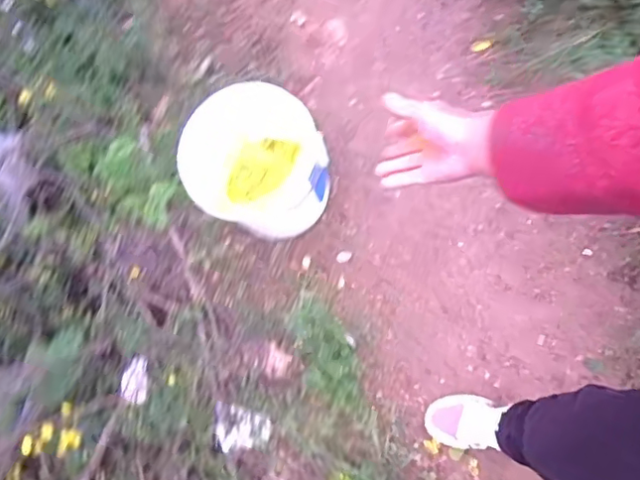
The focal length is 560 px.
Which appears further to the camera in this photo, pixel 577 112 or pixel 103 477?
pixel 103 477

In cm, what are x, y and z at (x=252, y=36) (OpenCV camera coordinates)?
(-17.7, -53.4, 147.7)

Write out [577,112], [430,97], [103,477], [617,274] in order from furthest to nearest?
[430,97] → [617,274] → [103,477] → [577,112]

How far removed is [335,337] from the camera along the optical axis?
3.807 feet

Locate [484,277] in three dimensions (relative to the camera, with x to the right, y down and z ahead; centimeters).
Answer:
(36.9, 8.3, 126.2)

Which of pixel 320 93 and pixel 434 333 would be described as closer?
pixel 434 333

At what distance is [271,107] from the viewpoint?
1151 millimetres

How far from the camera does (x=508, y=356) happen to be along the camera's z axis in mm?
1208

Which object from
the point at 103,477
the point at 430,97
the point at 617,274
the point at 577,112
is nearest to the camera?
the point at 577,112

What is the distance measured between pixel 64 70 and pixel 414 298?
3.153 feet

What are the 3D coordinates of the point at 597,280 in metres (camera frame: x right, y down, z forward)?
(0.593, 0.086, 1.204)

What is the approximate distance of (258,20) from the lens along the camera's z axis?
58.30 inches

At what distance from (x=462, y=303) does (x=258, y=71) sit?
775 mm

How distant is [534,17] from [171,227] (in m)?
0.98

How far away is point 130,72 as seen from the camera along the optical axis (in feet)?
4.60

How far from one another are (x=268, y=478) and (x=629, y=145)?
3.559 ft

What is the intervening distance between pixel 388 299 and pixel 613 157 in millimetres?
927

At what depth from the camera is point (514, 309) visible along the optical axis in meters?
1.23

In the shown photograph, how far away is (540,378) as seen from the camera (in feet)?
3.89

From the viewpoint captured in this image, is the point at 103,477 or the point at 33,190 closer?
the point at 103,477

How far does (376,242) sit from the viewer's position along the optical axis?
4.352 feet

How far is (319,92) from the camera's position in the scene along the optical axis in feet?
4.63

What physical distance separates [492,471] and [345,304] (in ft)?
1.48
